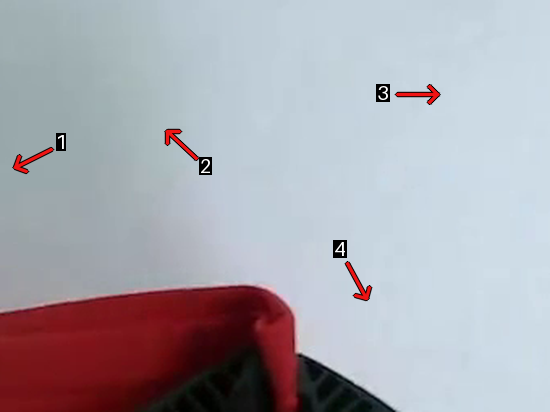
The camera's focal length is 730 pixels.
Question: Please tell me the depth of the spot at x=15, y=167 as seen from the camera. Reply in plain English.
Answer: That's 24.6 cm.

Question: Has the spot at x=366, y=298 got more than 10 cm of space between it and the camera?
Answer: yes

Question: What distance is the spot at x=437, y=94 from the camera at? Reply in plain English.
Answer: The spot at x=437, y=94 sits about 25.6 cm away.

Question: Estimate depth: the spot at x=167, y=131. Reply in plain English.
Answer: I'd say 25.0 cm.

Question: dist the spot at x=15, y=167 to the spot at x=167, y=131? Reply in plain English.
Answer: About 5.0 cm apart.

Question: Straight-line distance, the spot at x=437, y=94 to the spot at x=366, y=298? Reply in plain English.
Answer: My estimate is 7.6 cm.

